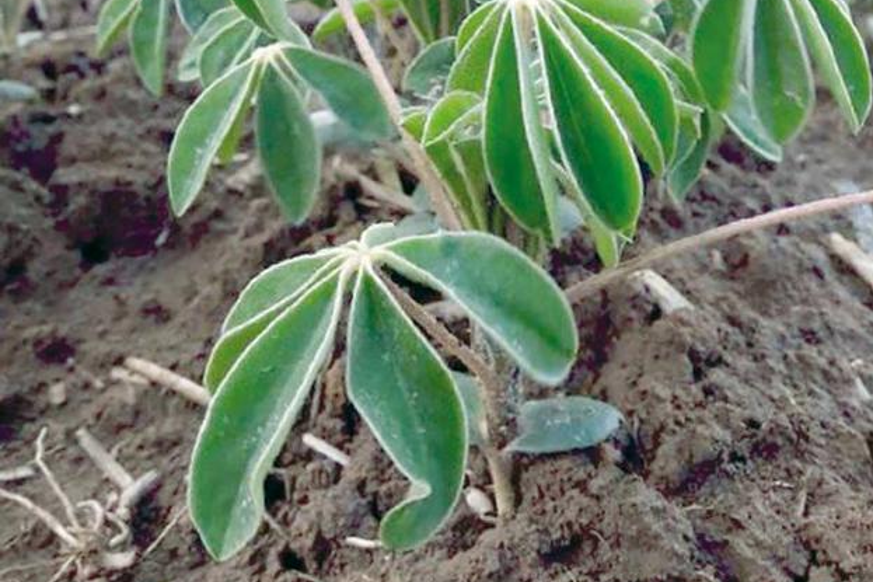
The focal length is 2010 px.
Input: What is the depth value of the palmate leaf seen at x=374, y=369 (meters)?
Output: 0.260 meters from the camera.
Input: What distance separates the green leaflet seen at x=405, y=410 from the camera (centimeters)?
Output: About 26.0 centimeters.
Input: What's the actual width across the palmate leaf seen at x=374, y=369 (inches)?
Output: Around 2.1 inches, I'd say.
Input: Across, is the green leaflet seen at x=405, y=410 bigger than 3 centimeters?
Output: No.
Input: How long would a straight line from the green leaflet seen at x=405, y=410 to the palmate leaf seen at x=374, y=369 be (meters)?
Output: I get 0.007 meters.
